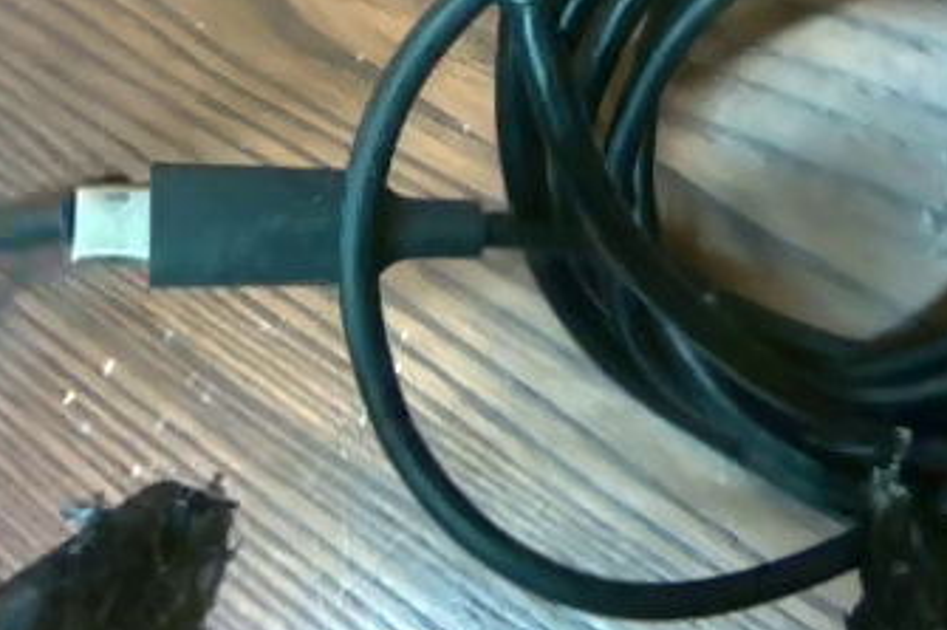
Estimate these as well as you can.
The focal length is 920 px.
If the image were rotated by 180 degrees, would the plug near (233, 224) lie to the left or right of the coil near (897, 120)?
Right
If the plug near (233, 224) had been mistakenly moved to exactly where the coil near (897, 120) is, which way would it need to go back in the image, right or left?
Left
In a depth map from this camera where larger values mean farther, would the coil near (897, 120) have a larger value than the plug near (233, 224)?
Yes
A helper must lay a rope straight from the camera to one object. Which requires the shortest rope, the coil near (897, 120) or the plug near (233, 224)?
The plug
